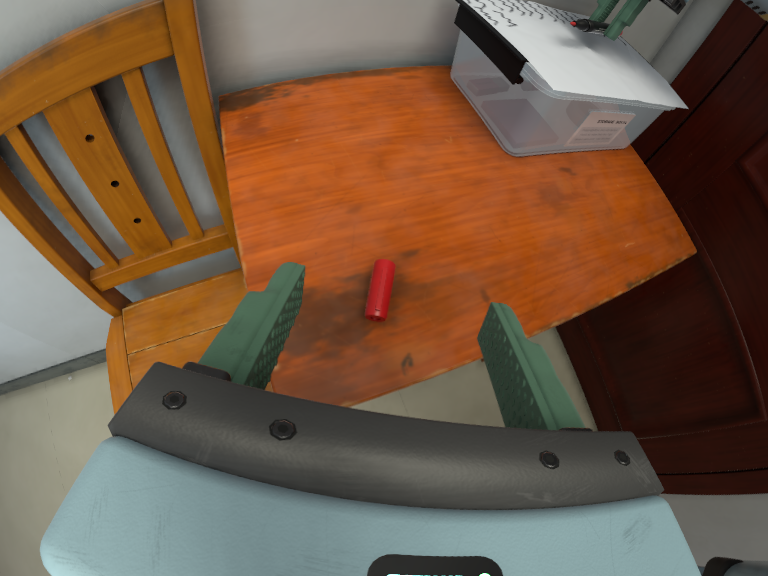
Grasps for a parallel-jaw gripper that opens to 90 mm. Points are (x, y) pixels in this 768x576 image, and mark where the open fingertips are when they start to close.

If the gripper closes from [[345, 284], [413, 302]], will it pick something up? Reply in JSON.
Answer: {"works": true}

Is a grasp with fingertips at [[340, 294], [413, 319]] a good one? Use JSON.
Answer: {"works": true}

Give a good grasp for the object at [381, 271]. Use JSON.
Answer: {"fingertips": [[354, 287], [404, 298]]}

